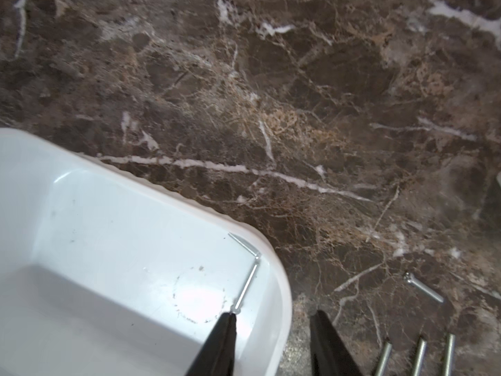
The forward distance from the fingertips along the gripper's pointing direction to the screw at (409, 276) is 7.7 cm.
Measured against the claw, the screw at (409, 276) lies right.
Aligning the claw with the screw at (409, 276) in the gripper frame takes 11.1 cm right and 5.1 cm down.
